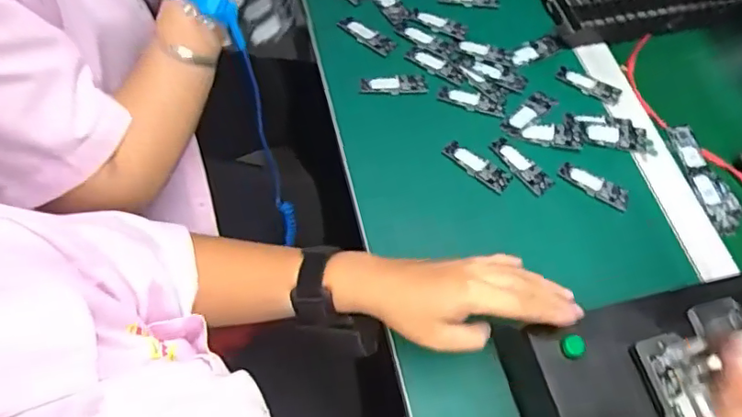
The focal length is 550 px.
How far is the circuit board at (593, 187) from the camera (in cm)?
54.6
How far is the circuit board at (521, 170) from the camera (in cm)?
55.3
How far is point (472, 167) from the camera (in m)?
0.546
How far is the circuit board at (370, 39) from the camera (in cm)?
62.7
